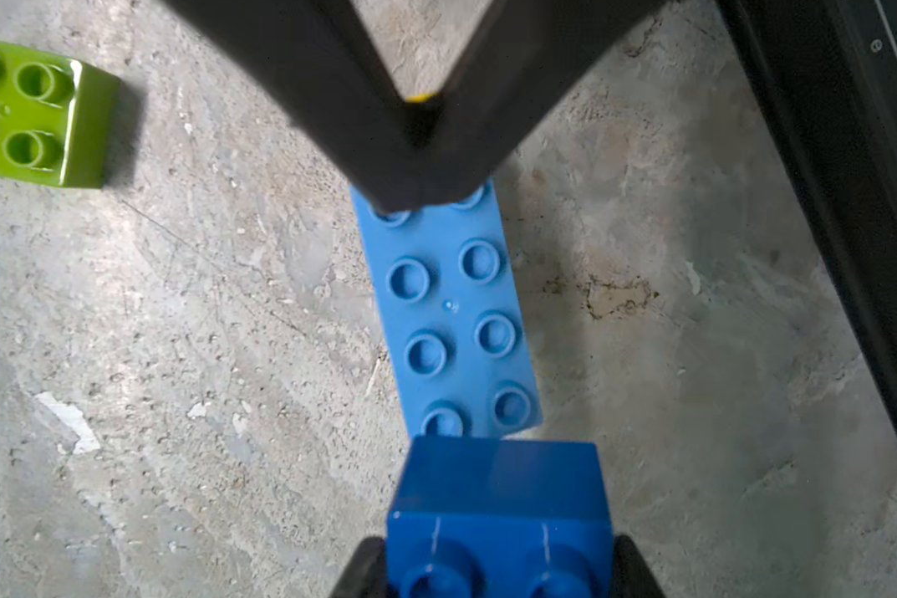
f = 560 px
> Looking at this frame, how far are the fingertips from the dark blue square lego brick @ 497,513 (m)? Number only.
0.025
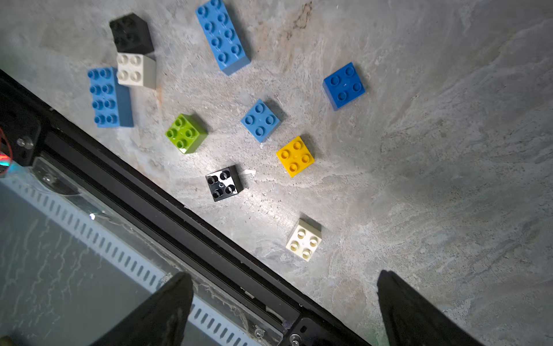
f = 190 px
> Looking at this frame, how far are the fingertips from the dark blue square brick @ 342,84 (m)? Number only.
0.182
